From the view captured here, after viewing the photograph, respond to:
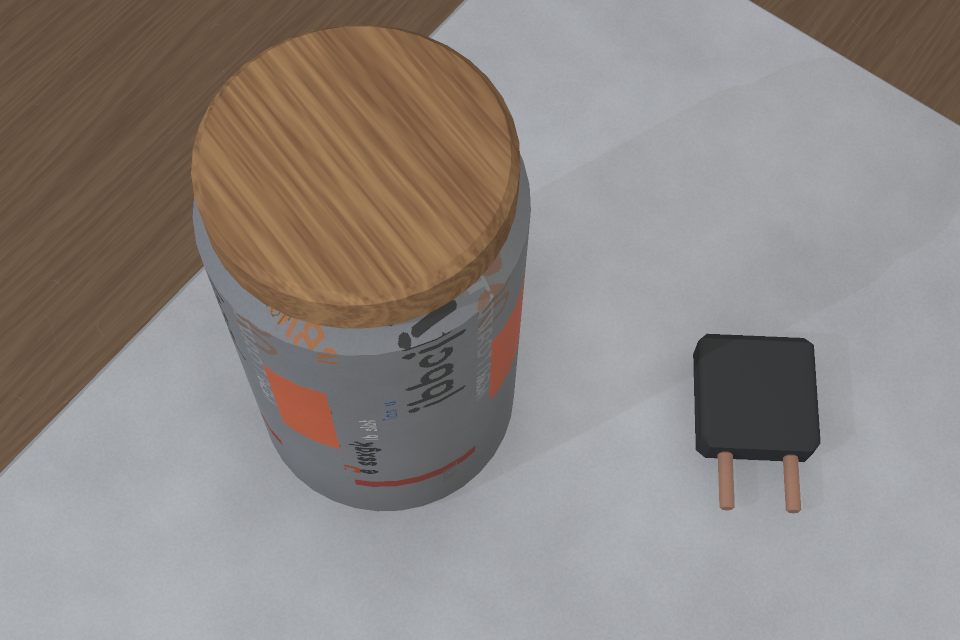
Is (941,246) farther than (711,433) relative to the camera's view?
Yes

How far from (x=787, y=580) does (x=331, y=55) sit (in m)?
0.200

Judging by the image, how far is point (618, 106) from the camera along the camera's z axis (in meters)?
0.447

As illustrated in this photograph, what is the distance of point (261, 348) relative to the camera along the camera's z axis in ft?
0.964

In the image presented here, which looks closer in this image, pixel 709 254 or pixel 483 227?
pixel 483 227

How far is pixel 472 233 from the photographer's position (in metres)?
0.269

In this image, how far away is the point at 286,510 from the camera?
1.268ft

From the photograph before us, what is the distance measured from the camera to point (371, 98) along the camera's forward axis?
0.283 metres

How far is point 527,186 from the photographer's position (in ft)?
0.972

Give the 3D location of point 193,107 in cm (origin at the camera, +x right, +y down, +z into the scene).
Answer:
(-27.4, -20.3, 126.9)

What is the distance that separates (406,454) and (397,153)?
0.093 metres

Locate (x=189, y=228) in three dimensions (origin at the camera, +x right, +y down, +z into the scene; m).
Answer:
(-0.265, -0.084, 1.214)

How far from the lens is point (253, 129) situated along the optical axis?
279mm

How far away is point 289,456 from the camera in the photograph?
36.8 centimetres

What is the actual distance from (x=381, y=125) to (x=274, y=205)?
2.9 cm

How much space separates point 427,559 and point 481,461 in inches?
1.28

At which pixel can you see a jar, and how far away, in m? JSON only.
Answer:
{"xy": [368, 257], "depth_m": 0.266}

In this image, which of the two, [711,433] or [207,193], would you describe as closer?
[207,193]
